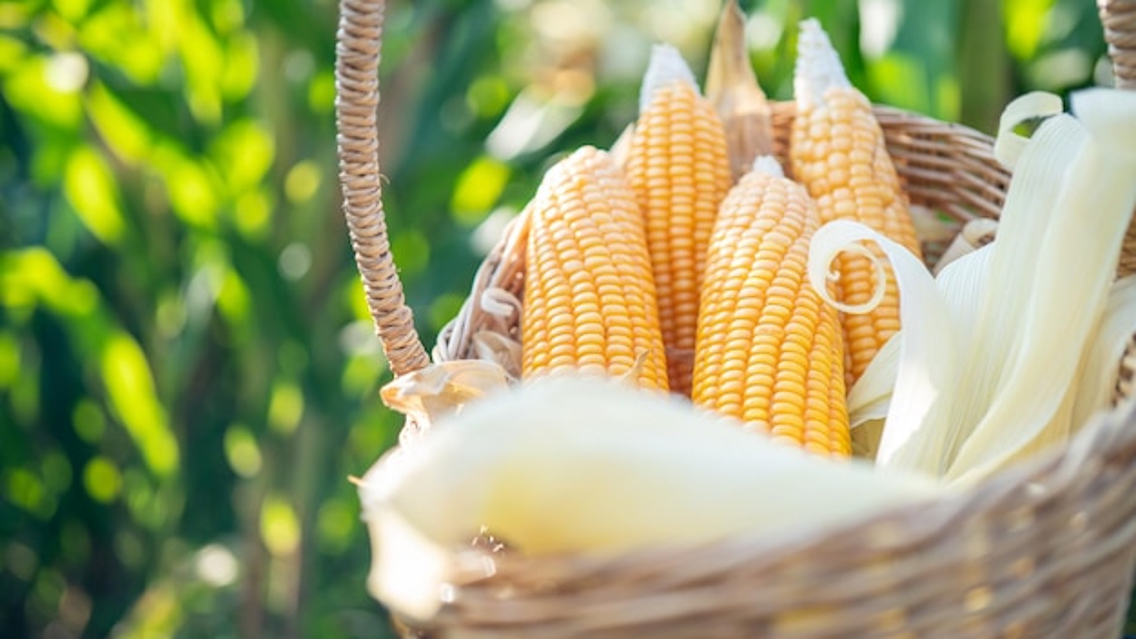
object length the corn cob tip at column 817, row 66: 3.9 cm.
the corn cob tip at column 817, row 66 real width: 2.2 cm.
